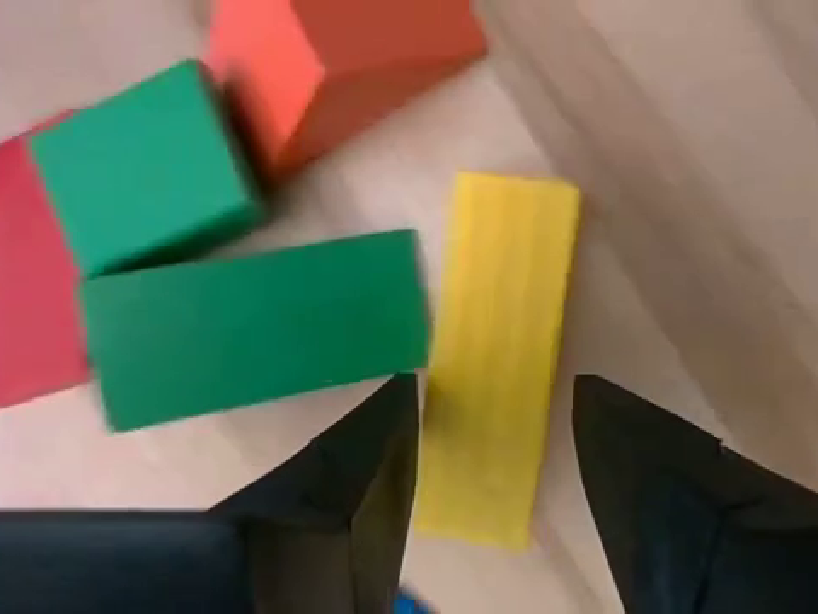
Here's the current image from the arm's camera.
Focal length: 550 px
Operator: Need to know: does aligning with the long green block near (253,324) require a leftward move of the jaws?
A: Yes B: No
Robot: A
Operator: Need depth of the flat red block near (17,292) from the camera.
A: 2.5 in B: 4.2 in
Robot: B
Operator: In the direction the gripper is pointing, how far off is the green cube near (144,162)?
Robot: 0.3 in.
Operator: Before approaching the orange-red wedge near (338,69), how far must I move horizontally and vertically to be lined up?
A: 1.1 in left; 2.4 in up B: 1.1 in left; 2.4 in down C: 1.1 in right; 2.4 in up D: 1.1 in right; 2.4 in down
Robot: A
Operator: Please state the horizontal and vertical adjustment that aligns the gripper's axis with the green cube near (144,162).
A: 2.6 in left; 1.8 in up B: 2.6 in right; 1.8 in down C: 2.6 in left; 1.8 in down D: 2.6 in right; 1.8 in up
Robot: A
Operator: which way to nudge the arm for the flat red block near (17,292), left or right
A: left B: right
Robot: A
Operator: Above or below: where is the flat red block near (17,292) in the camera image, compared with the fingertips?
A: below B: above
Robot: B
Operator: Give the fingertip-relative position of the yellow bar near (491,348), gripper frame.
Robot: 0.0 in left; 0.4 in up; 0.2 in forward.
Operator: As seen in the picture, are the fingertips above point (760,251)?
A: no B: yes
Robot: A
